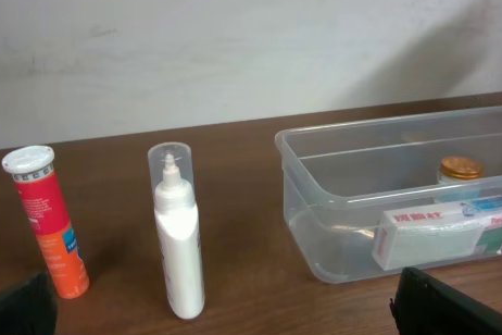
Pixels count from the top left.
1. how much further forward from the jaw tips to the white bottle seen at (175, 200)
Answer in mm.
133 millimeters
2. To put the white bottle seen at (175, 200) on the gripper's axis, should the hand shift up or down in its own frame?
down
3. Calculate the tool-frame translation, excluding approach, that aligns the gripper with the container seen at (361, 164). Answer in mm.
right 150 millimeters, down 103 millimeters
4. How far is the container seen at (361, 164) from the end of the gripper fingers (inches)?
13.3 inches
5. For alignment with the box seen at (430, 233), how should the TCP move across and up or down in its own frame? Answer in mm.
right 171 millimeters, down 110 millimeters
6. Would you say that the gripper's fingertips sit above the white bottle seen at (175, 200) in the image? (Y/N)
N
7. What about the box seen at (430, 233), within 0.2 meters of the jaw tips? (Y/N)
N
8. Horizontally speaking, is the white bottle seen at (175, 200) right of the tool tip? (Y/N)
N
